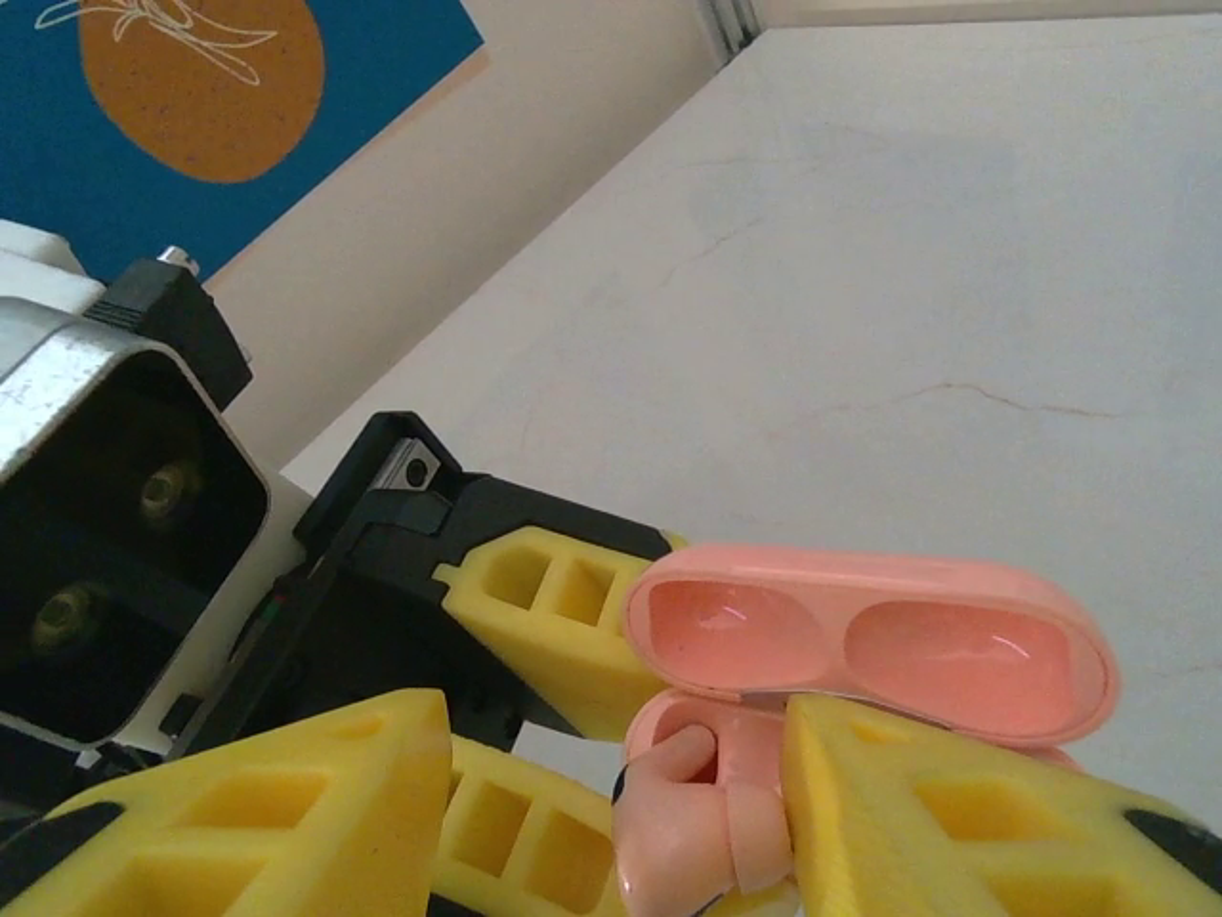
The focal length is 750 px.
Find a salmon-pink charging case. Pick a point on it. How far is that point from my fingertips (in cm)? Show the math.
Where the fingertips would meet: at (618, 726), depth ~ 9.4 cm
Salmon-pink charging case: at (974, 648), depth ~ 9.0 cm
Forward = object depth - fingertip depth = 9.0 - 9.4 = -0.4 cm
Right of the fingertips ~ 4.3 cm
Down from the fingertips ~ -1.1 cm
Total distance = sqrt(forward**2 + right**2 + down**2) = sqrt((-0.4)**2 + 4.3**2 + (-1.1)**2) = 4.5 cm
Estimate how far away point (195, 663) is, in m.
0.13
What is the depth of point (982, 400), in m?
0.34
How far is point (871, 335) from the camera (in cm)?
39.7
